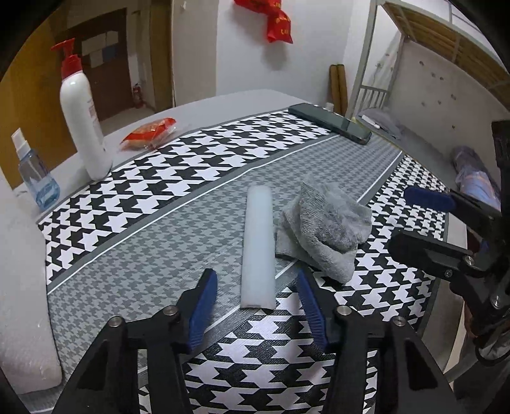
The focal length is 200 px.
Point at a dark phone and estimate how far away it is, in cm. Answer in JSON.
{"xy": [331, 123], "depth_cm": 30.4}
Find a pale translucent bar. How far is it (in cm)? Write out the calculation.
Pixel: (258, 248)
Edges: (243, 246), (274, 248)
Span in the image = sqrt((274 - 243)^2 + (248 - 246)^2) = 31 px
Real span: about 2.3 cm
Distance = focal length * real span / span in the image = 200 * 2.3 / 31 = 14.8 cm
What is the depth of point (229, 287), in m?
0.13
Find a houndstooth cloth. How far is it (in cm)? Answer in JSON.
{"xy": [159, 197], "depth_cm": 17.8}
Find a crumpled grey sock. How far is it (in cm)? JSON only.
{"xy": [325, 229], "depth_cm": 12.1}
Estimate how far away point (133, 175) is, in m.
0.20
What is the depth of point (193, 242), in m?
0.15
